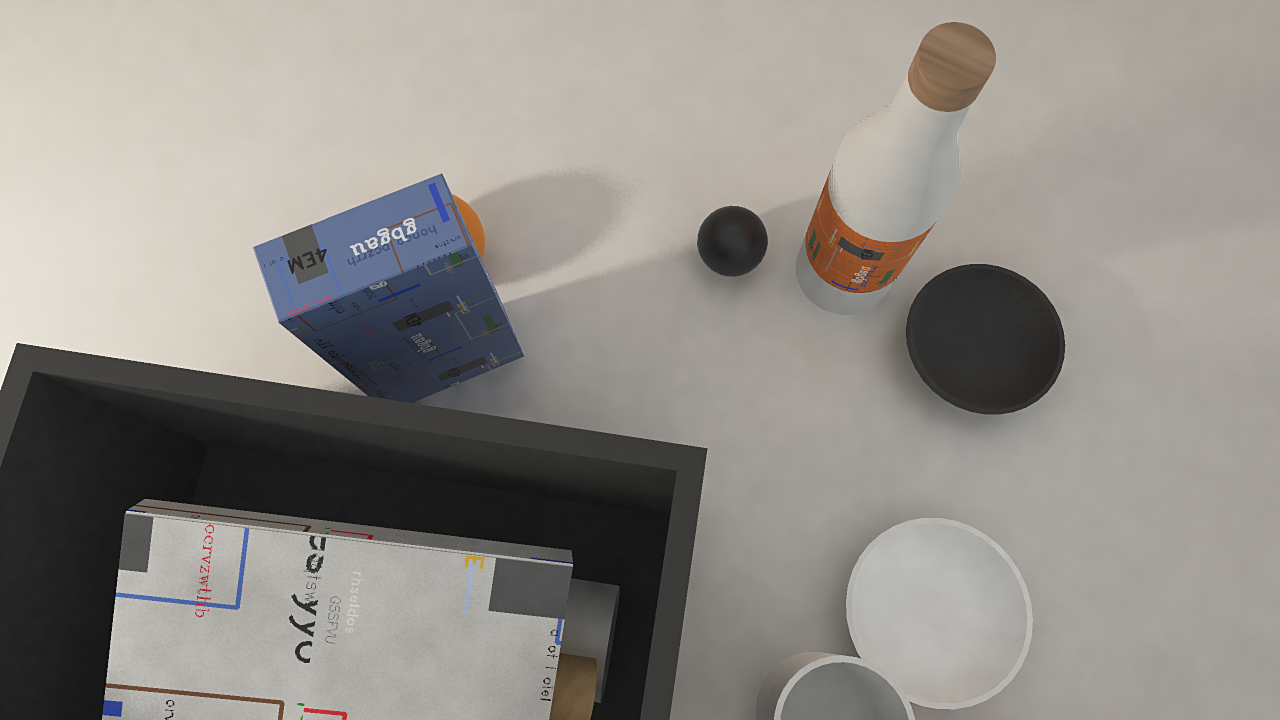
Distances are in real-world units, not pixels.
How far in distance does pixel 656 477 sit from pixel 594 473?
0.109ft

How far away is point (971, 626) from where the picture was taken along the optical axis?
532 mm

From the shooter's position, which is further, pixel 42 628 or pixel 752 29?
pixel 752 29

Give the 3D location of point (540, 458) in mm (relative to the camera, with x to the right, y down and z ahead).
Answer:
(-44, 43, 417)

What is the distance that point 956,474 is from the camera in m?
0.56

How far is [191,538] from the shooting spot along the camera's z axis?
1.292 ft

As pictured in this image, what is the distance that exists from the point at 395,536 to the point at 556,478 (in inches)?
3.51

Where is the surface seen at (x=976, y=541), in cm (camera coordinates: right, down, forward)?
(18.8, 10.1, 53.0)

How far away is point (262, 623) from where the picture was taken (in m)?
0.40

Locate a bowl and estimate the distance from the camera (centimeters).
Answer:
(940, 612), 53.4 centimeters

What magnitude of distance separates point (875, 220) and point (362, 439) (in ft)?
0.87

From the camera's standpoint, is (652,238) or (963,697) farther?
(652,238)

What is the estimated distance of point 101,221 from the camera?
611 millimetres

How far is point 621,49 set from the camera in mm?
640

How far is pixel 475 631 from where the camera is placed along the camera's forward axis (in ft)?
1.35

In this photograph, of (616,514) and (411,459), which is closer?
(411,459)

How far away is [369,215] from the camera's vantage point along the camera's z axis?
1.368 ft

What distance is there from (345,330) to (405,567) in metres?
0.11

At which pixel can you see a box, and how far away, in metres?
(392, 294), 0.425 metres
